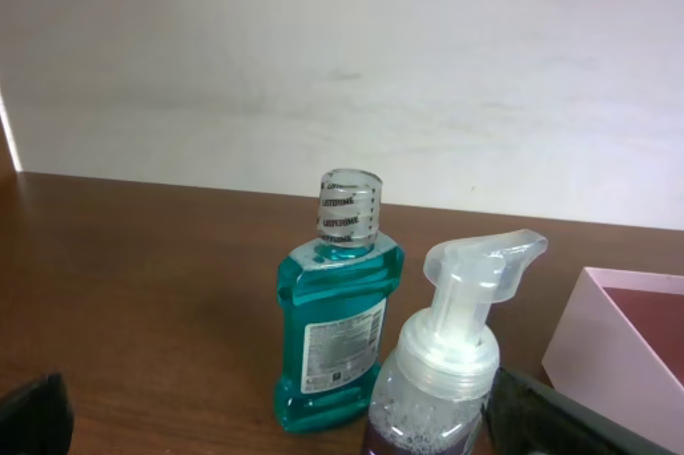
Relative to the camera, the purple foam pump bottle near (450, 386) sits at a depth of 172 millimeters.
The sideways correction needed to align the end effector with the purple foam pump bottle near (450, 386) is 67 millimeters to the right.
The lateral shift required before the jaws line up with the teal mouthwash bottle near (338, 319) is 31 millimeters to the right.
Counting only the direction the gripper points, the teal mouthwash bottle near (338, 319) is ahead of the jaw tips by 127 millimeters.
